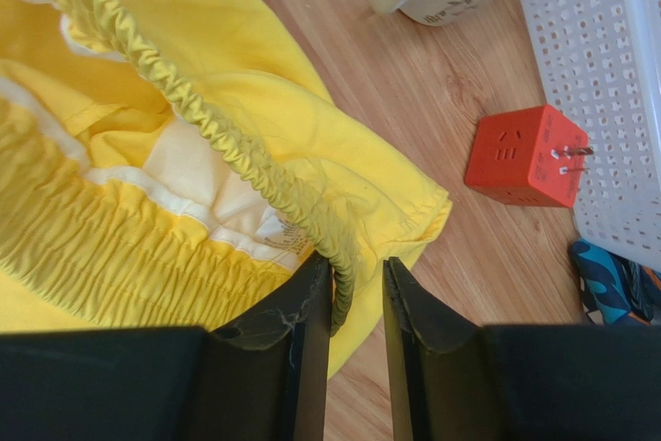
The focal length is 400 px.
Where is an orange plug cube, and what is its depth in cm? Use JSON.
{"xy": [531, 149], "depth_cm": 26.7}
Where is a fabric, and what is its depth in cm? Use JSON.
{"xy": [178, 166], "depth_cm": 17.5}
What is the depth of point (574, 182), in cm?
29.2
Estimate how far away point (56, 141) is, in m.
0.153
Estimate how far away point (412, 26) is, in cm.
28.7
